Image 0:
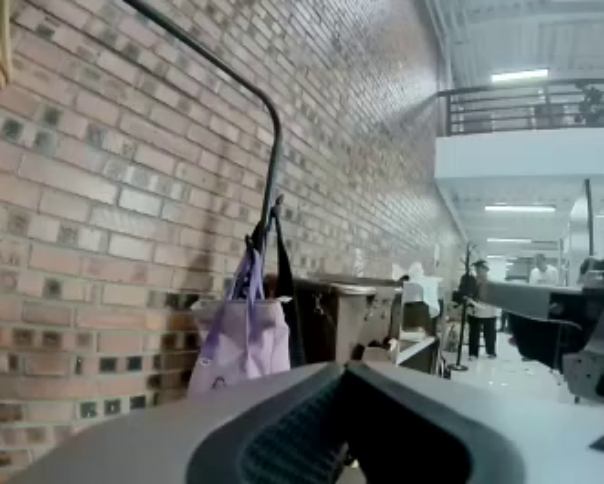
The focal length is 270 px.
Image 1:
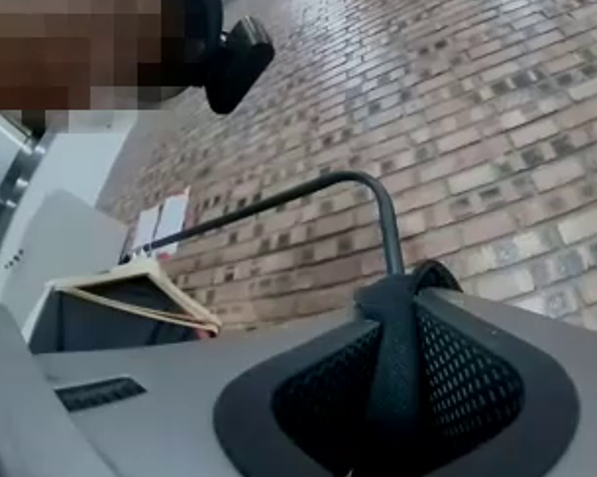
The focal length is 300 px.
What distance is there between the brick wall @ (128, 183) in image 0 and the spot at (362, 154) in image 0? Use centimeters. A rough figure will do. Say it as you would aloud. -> One hundred thirty-nine centimetres.
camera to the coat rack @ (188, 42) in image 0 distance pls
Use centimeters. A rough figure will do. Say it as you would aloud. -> Fifty-four centimetres.
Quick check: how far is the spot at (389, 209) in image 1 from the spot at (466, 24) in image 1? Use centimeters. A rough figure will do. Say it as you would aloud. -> Eighty-four centimetres.
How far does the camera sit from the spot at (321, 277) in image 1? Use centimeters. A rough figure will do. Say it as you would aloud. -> Seventy-nine centimetres.
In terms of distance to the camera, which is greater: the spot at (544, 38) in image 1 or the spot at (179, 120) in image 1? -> The spot at (179, 120) in image 1.
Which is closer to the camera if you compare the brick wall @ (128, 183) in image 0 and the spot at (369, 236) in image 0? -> The brick wall @ (128, 183) in image 0.
